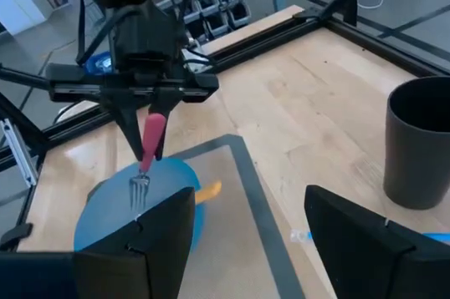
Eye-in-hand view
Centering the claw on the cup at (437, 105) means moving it 19.9 centimeters right and 0.5 centimeters up.
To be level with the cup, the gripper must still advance 16.6 centimeters.
